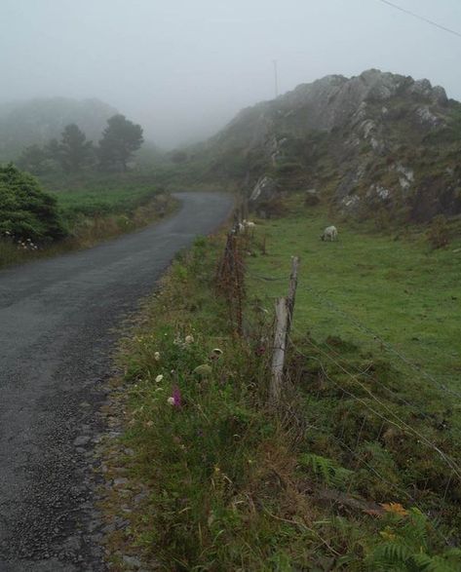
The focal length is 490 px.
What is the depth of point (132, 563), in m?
3.502
